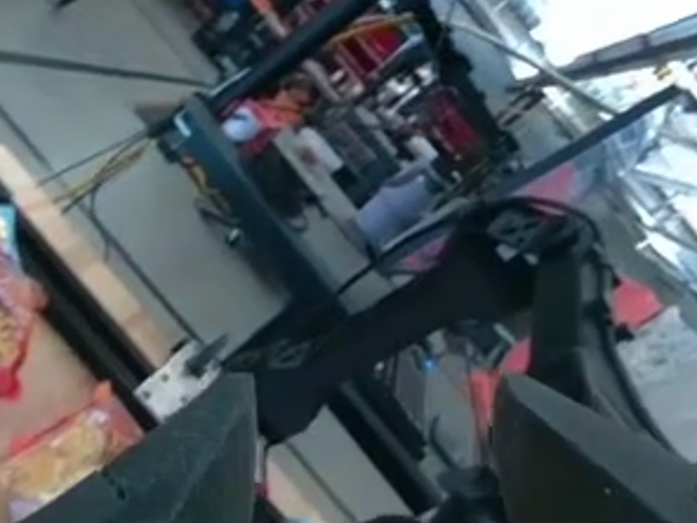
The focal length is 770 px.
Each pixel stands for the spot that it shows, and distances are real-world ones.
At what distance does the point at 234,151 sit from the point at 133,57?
4081mm

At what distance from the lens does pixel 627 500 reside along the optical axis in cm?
7.0

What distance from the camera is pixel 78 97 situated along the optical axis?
367.2 centimetres

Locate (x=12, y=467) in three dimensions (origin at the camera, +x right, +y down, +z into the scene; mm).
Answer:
(-230, 141, 505)

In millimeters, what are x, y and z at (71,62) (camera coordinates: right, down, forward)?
(-1440, -1033, 3888)

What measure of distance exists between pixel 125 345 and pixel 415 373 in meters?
0.666

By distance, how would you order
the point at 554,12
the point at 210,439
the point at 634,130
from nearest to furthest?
1. the point at 210,439
2. the point at 634,130
3. the point at 554,12

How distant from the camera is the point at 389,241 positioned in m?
1.488

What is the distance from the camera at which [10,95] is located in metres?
3.062

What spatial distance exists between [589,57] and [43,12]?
3143 millimetres

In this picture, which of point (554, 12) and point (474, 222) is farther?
point (554, 12)

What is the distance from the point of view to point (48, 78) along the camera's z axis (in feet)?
11.441

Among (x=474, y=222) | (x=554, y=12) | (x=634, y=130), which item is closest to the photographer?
(x=474, y=222)

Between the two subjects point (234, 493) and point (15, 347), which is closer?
point (234, 493)

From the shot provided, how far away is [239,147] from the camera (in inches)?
45.32

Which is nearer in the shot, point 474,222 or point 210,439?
point 210,439

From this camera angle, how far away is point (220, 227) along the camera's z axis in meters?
4.104

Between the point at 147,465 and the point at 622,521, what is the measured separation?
1.79 inches

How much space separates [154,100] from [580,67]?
102.95 inches

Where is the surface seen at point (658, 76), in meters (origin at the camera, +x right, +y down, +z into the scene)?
(1.896, -1.138, 4.801)

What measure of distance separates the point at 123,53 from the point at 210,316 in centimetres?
231.7

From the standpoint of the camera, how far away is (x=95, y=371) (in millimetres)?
722

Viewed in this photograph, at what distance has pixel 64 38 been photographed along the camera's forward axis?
400.4 cm
